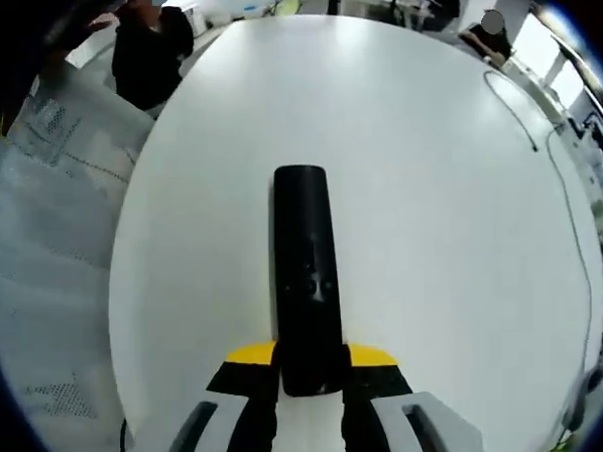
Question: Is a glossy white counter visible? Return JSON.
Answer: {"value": true}

